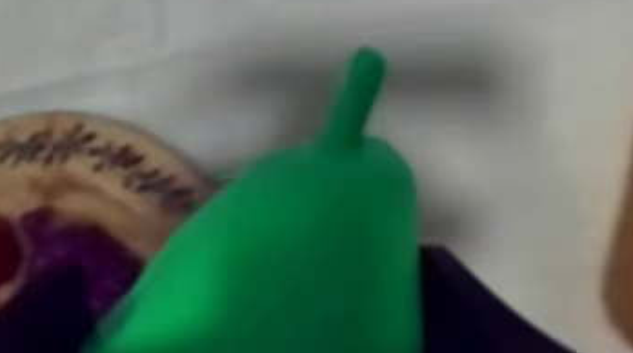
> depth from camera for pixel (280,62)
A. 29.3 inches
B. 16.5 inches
B
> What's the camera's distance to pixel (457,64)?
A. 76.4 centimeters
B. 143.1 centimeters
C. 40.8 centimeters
C
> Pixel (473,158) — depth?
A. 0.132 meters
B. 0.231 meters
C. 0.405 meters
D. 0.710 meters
C
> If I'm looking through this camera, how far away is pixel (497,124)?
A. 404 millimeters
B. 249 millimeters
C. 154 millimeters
A
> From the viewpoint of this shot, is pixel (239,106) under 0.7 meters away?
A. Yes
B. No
A
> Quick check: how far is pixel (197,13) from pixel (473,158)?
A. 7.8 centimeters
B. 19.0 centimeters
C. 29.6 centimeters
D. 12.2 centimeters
B
